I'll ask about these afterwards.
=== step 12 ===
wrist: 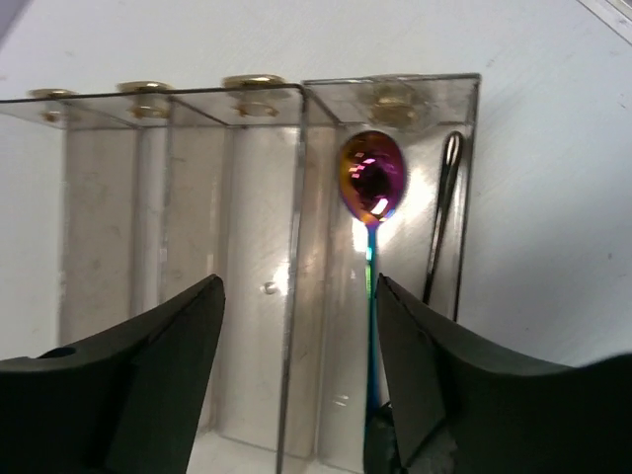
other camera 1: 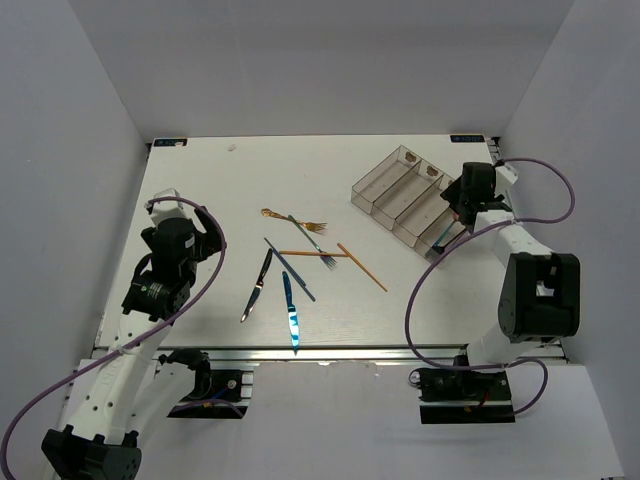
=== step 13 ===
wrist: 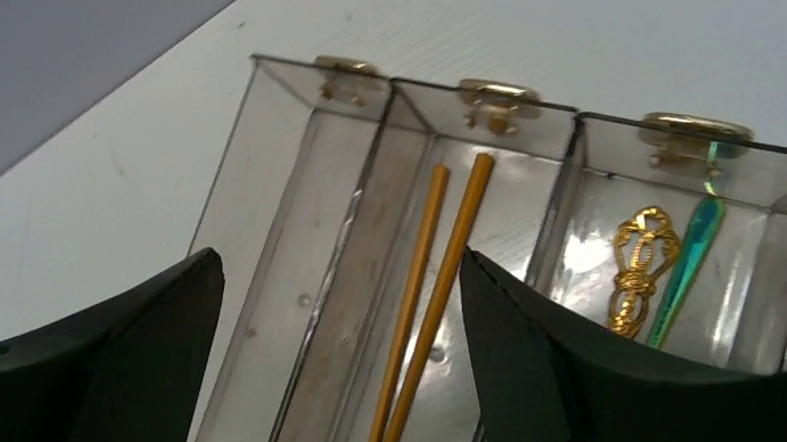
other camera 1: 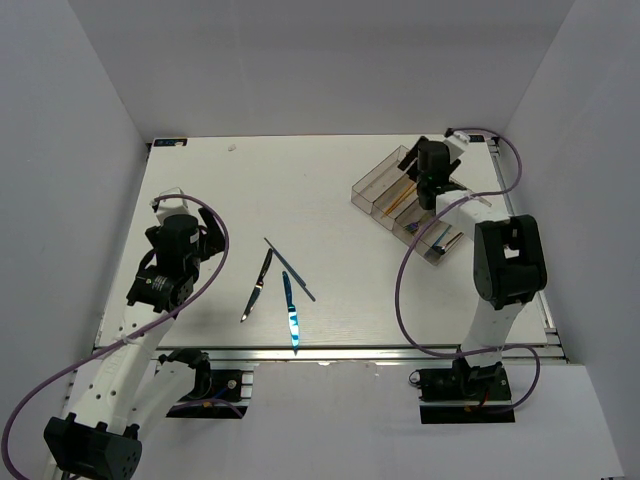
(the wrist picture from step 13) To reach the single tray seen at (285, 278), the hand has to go left.
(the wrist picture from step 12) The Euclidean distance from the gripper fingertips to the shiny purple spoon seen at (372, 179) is 9.2 cm.
